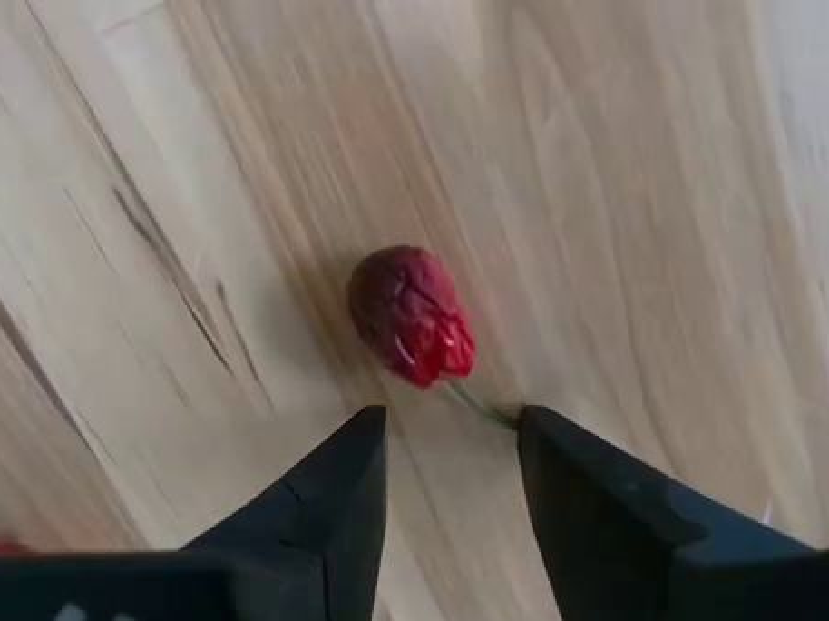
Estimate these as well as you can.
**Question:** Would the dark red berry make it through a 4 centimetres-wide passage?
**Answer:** yes

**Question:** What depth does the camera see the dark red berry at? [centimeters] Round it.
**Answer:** Close to 9 centimetres.

